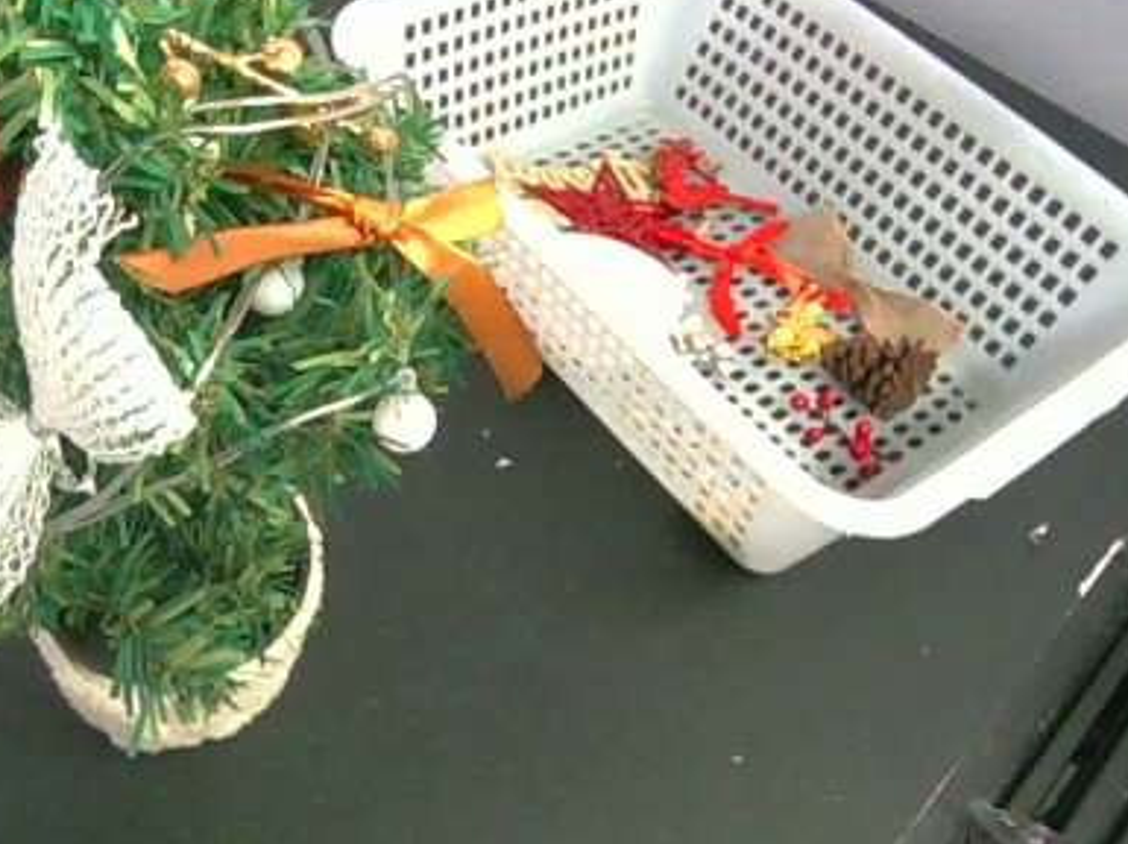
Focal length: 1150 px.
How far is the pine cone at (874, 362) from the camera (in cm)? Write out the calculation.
Physical size: about 4.3 cm
Opposite edges: (844, 340), (920, 395)
Size in pixels = sqrt((920 - 844)^2 + (395 - 340)^2) = 94 px
Distance = focal length * physical size / size in pixels = 1150 * 4.3 / 94 = 52.6 cm
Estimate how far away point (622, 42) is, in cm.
65.0
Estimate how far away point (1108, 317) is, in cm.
52.1
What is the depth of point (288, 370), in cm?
24.0
